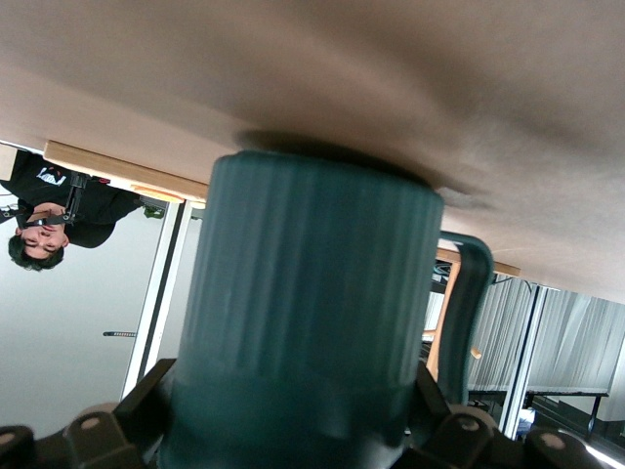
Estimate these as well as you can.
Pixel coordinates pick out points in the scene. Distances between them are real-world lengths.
Operator: Straight-line distance, the point at (408, 24) to the point at (559, 49)?
Robot: about 1.6 cm
Operator: Give the 3D distance separating the point at (26, 249) and the point at (53, 79).
Robot: about 196.8 cm
Operator: For this photo, is the point at (26, 249) or the point at (432, 149) closer to the camera?
Robot: the point at (432, 149)
Operator: Order the point at (208, 379) and the point at (408, 24) by distance to the camera: which is closest?
Robot: the point at (408, 24)
Operator: How far does the camera sit from the point at (179, 378)?
Robot: about 11.3 cm
Operator: The point at (179, 378) is how far from the point at (208, 379)?
Robot: about 1.7 cm
Operator: distance camera the point at (53, 79)
Robot: about 10.6 cm
Operator: I'd like the distance from the camera to the point at (559, 49).
Robot: about 3.9 cm
